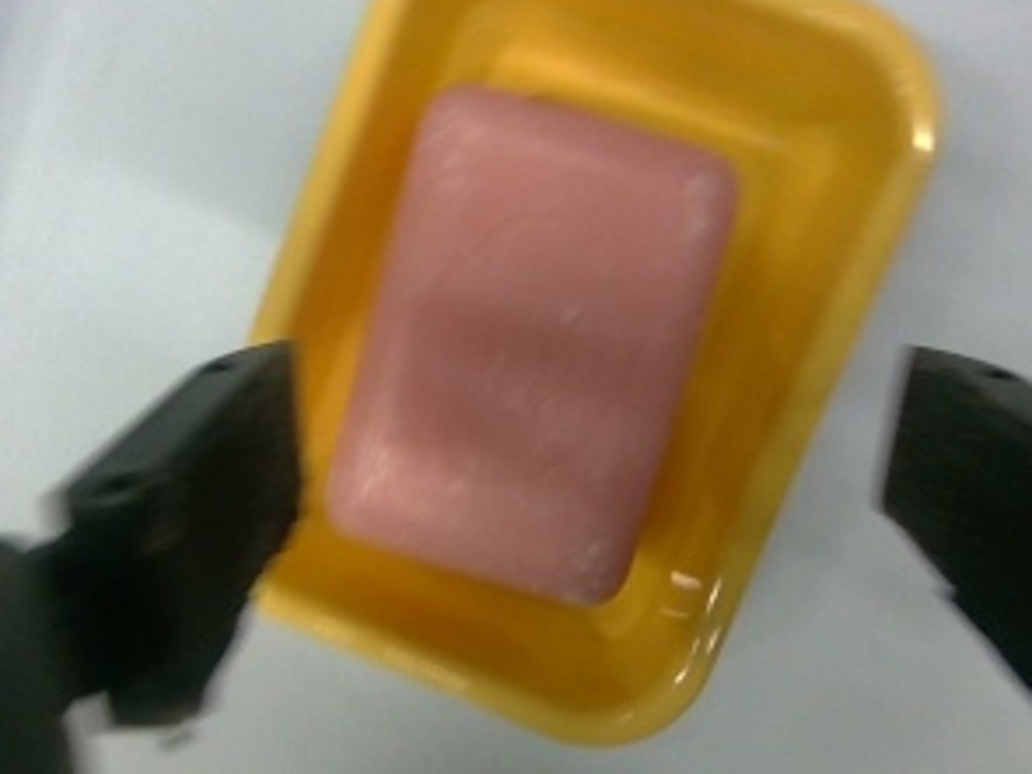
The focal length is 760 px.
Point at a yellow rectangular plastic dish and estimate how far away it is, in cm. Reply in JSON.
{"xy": [809, 159], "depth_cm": 13.7}
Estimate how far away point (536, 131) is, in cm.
11.8
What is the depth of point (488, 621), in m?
0.140
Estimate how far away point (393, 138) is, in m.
0.134
